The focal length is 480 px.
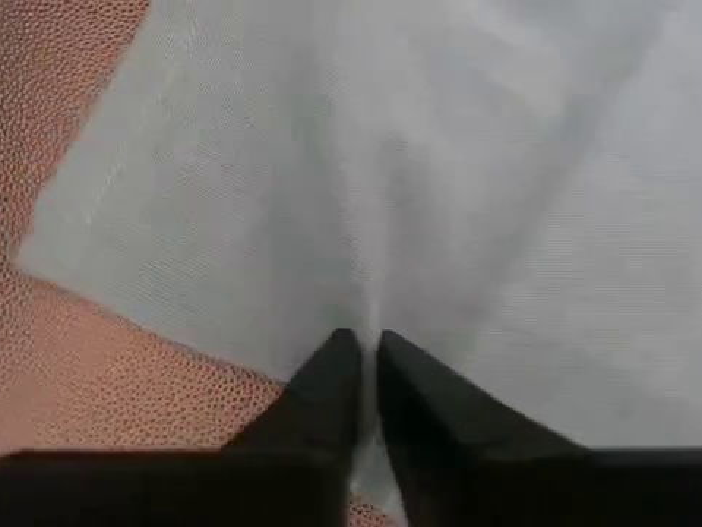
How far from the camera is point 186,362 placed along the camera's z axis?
10.0 centimetres

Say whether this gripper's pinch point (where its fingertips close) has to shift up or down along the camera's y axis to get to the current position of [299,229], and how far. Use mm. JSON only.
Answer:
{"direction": "up", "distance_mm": 27}

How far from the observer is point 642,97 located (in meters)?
0.12

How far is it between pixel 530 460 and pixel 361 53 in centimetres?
9.7

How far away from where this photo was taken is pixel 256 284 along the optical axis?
10.3 centimetres

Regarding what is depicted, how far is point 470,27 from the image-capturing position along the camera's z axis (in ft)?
0.38

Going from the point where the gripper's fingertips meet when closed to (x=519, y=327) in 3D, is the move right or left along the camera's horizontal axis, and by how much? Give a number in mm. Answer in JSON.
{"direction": "right", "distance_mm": 35}

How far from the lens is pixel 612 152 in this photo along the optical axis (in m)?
0.11

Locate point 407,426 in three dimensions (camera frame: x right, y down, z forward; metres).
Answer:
(0.009, 0.026, 0.076)

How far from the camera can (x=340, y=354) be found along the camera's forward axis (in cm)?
8.9

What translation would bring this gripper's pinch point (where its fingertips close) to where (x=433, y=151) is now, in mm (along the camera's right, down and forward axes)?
(16, -45, 1)

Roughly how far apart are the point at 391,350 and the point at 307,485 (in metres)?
0.06

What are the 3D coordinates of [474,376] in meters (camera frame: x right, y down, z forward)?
(0.027, 0.025, 0.106)

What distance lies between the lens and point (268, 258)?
10.4 centimetres

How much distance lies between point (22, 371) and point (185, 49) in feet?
0.27

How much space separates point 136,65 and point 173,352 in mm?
67

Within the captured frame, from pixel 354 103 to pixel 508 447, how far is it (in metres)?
0.08

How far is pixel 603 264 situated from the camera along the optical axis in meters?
0.11

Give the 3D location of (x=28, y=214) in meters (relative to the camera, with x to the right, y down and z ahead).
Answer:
(-0.072, -0.011, 0.100)

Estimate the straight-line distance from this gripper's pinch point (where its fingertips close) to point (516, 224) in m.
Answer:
0.04

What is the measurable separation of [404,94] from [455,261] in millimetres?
40

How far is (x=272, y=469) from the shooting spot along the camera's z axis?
3.3cm
